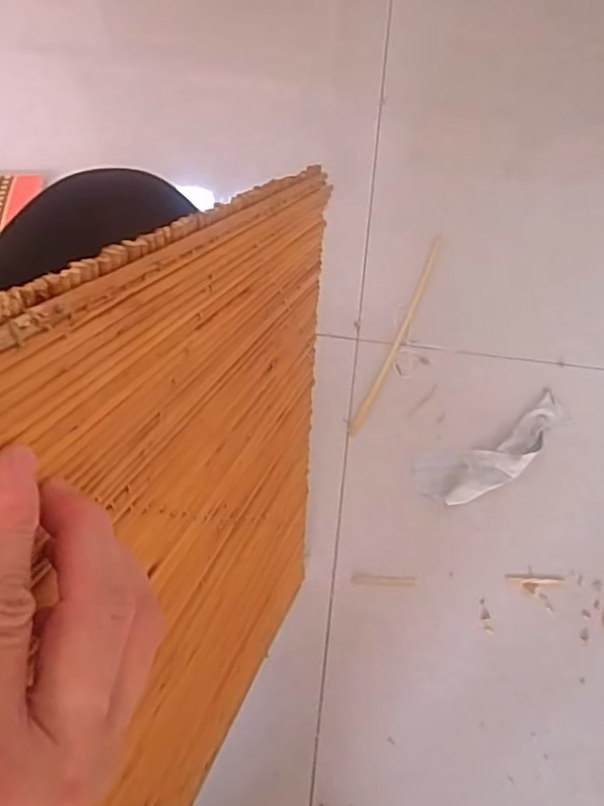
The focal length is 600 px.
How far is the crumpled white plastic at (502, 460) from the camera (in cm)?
71.2
